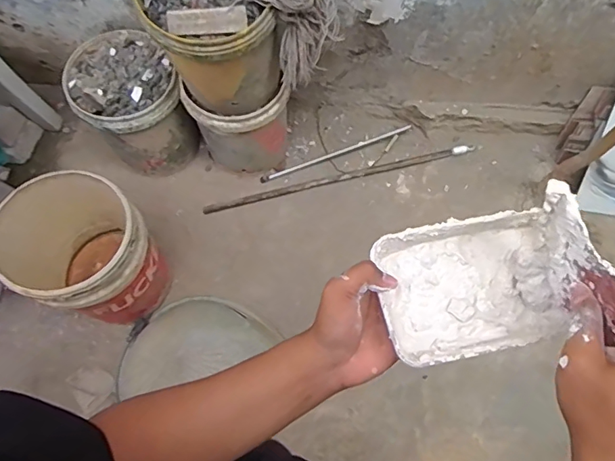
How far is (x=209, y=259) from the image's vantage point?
166.5 centimetres

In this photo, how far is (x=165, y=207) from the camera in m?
1.703

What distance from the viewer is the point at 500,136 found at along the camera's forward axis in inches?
69.38

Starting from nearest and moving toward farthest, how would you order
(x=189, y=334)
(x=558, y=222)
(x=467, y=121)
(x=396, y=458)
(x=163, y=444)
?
(x=558, y=222) → (x=163, y=444) → (x=396, y=458) → (x=189, y=334) → (x=467, y=121)

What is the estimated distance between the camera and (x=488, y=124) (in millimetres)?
1739

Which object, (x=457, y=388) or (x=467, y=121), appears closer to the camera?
(x=457, y=388)

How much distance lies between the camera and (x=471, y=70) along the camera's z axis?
5.107 feet

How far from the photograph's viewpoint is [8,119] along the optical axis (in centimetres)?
174.7

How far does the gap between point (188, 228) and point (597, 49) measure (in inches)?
56.92

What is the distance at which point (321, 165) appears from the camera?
5.832 feet

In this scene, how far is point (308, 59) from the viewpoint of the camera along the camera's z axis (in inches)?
49.40

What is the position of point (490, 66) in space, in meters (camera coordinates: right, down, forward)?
(0.601, -0.540, 1.531)

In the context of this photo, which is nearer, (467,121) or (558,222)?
(558,222)

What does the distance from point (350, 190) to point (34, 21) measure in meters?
1.175

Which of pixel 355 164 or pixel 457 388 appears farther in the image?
pixel 355 164

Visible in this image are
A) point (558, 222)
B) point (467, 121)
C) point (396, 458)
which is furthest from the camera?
point (467, 121)

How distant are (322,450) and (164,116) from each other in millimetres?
1105

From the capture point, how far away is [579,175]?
160.8cm

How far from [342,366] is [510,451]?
126.2cm

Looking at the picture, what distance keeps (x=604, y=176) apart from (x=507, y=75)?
1.617ft

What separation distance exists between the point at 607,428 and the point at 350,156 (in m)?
1.539

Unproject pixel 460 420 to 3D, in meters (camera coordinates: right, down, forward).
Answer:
(0.476, 0.589, 1.461)

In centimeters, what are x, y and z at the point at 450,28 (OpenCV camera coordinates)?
(43.0, -61.0, 141.2)
